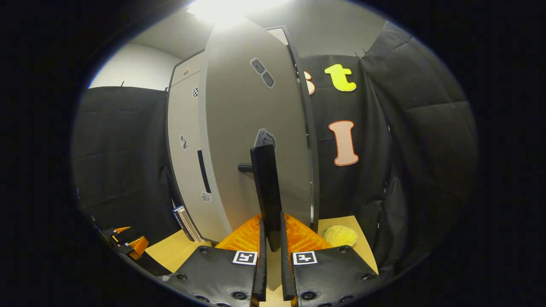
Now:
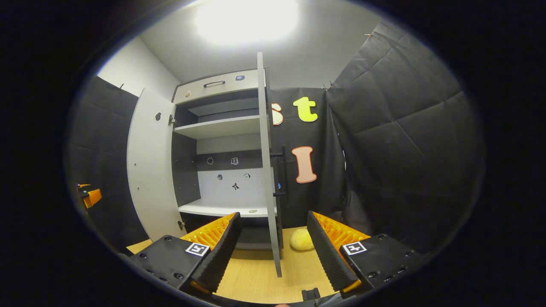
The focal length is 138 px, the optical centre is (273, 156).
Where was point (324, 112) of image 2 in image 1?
[362, 82]
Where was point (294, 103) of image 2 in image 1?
[326, 70]
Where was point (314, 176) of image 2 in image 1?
[355, 158]
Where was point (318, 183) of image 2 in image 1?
[359, 166]
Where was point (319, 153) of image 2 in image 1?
[361, 129]
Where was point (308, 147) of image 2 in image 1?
[348, 121]
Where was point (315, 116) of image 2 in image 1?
[353, 85]
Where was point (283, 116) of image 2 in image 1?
[314, 85]
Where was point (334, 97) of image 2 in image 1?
[372, 65]
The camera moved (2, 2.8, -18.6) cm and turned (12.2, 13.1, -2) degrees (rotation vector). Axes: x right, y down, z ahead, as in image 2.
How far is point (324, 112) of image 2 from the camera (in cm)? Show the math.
Same point in image 1: (362, 82)
Lens distortion: too large to triangulate
Depth by eye ≈ 114.4 cm
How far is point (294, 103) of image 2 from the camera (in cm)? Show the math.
Same point in image 1: (326, 70)
Lens distortion: too large to triangulate
Depth by eye ≈ 116.9 cm
